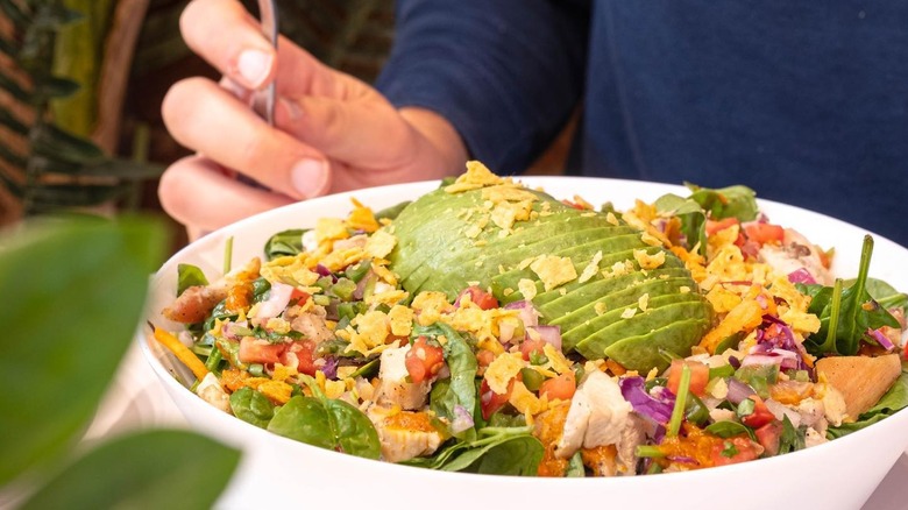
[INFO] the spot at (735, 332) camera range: 48.7 cm.
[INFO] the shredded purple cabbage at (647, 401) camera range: 44.4 cm.
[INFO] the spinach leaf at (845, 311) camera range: 49.9 cm.
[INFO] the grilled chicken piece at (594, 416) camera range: 42.1 cm.
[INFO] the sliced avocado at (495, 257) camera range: 50.0 cm.
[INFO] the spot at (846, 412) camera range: 46.4 cm.
